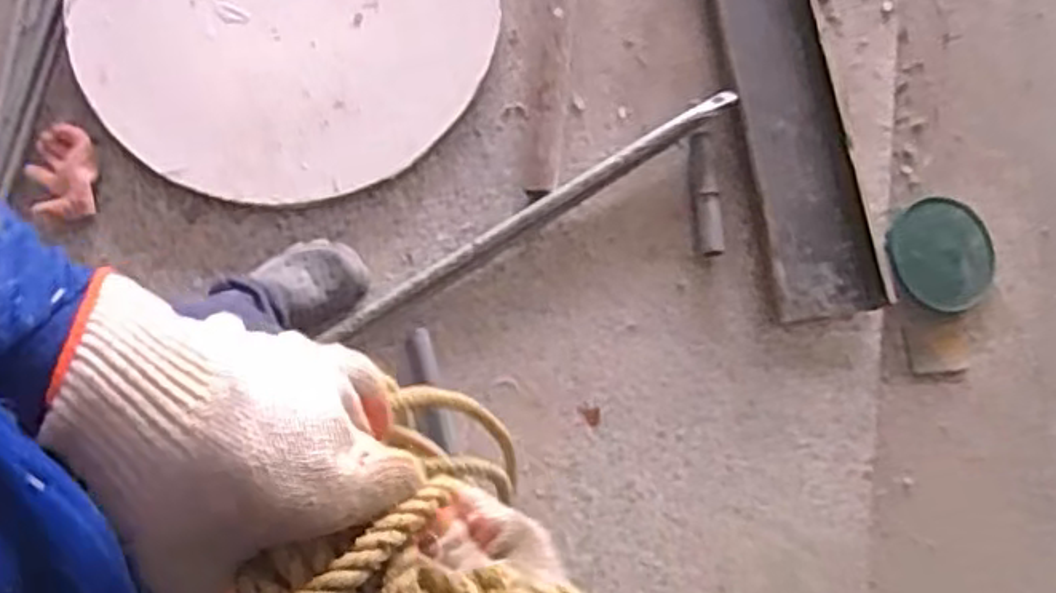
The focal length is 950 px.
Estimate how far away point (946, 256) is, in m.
1.421
